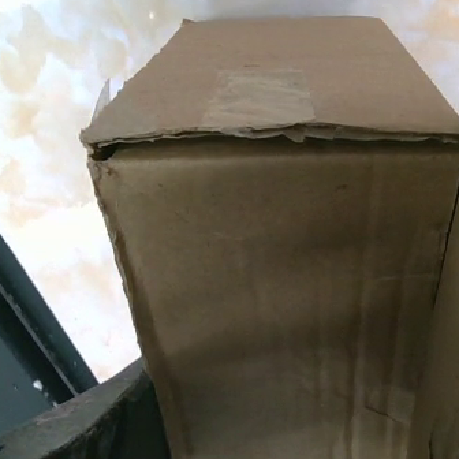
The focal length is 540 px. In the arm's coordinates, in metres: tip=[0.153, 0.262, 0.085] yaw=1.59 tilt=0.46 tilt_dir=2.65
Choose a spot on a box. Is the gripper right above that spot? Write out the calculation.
Box: at (324, 302)
Going straight down, the gripper lands at: (296, 346)
Error right in the image ≈ -0.002 m
Error up in the image ≈ 0.036 m
Image right, in the arm's axes = (cos(yaw), sin(yaw)) = (cos(1.59), sin(1.59)) = (-0.019, 1.000)
Image up, in the arm's axes = (-sin(yaw), cos(yaw)) = (-1.000, -0.019)
Move = error right × image right + error up × image up = -0.002 × (-0.019, 1.000) + 0.036 × (-1.000, -0.019) = (-0.036, -0.003) m
New position = tip + move = (0.153, 0.262) + (-0.036, -0.003) = (0.117, 0.259) m
Distance to move = √((-0.036)² + (-0.003)²) = 0.036 m
Lined up (within 0.02 m)? 0.036 ≥ 0.02, so no
